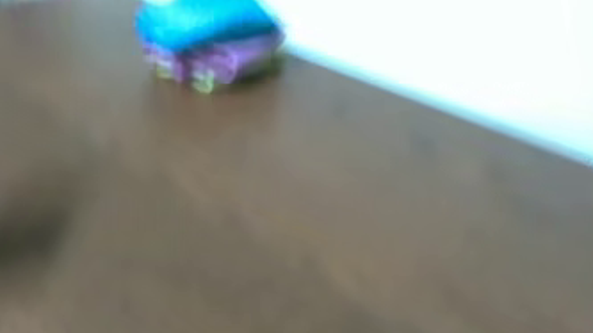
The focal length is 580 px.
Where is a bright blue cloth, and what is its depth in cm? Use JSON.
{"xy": [214, 15], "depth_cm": 68.9}
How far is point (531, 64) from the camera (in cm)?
65.1
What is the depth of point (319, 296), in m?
0.419
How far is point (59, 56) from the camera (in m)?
0.764
